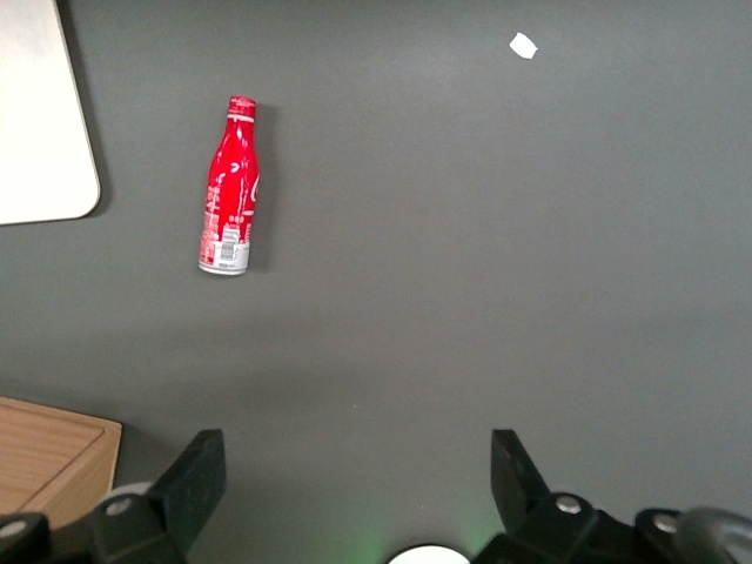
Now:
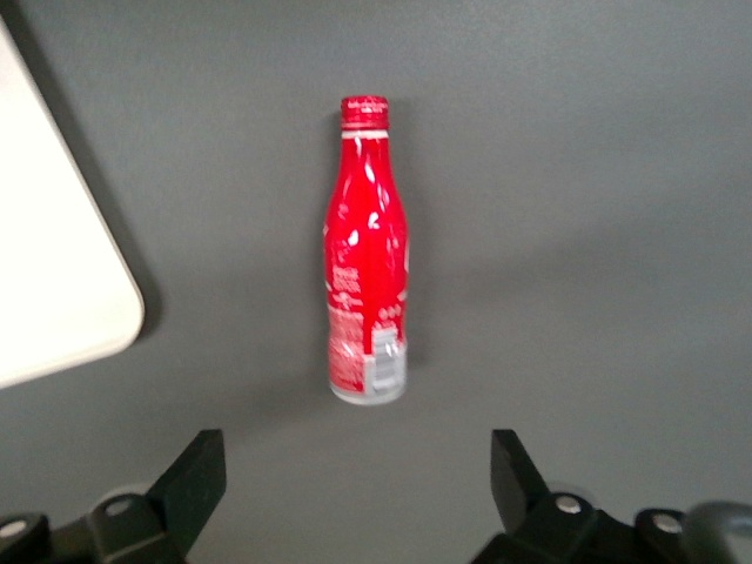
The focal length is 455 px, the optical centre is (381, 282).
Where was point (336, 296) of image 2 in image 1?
[207, 204]
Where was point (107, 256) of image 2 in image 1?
[85, 159]
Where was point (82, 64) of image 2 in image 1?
[98, 51]
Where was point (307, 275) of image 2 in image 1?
[201, 197]
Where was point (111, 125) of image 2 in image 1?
[105, 86]
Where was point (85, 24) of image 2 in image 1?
[104, 31]
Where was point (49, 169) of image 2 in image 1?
[65, 102]
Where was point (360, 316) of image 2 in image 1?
[217, 216]
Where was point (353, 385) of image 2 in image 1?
[207, 259]
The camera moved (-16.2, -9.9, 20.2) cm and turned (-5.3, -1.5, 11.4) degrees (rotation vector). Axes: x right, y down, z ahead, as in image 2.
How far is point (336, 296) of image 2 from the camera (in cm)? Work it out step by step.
In image 1: (207, 204)
Lens distortion: small
With the camera's turn undone = (207, 204) rotated by (5.3, 1.5, -11.4) degrees = (201, 197)
Parallax in x = 201 - 336 = -135 px
Pixels from centre = 201 - 381 = -180 px
Depth = (focal length * move right - pixels from centre * move ahead) / parallax = (455 * (-16.2) - (-180) * 20.2) / (-135) = (-7371 - (-3636)) / (-135) = -3735 / (-135) = 27.7 cm
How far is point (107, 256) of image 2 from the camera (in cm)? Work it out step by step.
In image 1: (85, 159)
Lens distortion: small
With the camera's turn undone = (85, 159) rotated by (5.3, 1.5, -11.4) degrees = (72, 176)
Parallax in y = 176 - 256 = -80 px
Pixels from centre = 176 - 282 = -106 px
Depth = (focal length * move down - pixels from centre * move ahead) / parallax = (455 * (-9.9) - (-106) * 20.2) / (-80) = (-4504.5 - (-2141.2)) / (-80) = -2363.3 / (-80) = 29.5 cm
